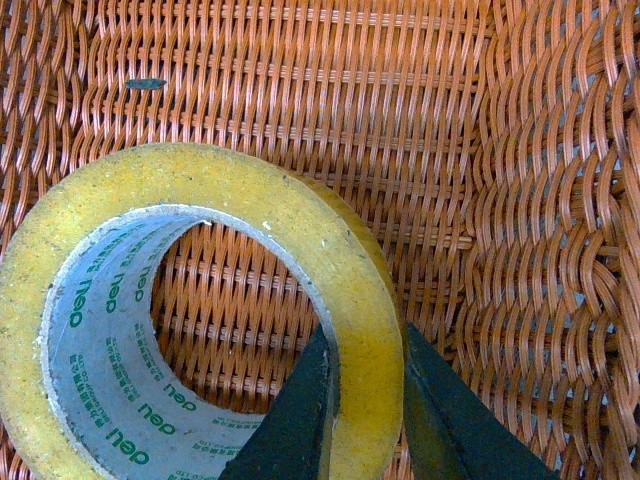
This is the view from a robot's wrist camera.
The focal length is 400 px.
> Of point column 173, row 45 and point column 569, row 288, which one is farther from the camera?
point column 173, row 45
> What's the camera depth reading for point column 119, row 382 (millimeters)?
125 millimeters
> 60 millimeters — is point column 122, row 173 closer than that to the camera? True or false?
false
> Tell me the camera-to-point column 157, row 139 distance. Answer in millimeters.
162 millimeters
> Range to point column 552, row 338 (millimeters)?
118 millimeters
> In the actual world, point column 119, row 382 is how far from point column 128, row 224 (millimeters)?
58 millimeters
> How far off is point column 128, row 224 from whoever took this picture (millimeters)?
98 millimeters
